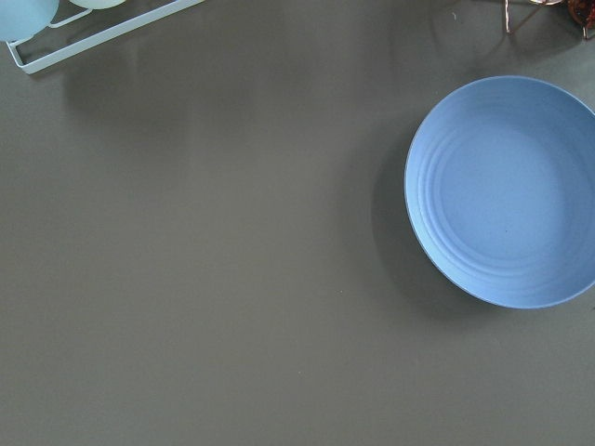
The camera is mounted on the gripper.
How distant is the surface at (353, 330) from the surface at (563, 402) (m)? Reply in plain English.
Going straight from the surface at (563, 402) to the surface at (353, 330) covers 0.217 m.
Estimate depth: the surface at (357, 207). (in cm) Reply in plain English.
The range from the camera to the surface at (357, 207) is 41.7 cm.
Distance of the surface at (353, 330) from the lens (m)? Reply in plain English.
The surface at (353, 330) sits 0.404 m from the camera.
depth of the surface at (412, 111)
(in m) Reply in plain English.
Measured from the camera, the surface at (412, 111) is 0.433 m away.
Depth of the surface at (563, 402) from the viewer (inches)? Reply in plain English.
Along the camera's viewing axis, the surface at (563, 402) is 16.3 in out.
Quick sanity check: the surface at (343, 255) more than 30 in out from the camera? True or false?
False.
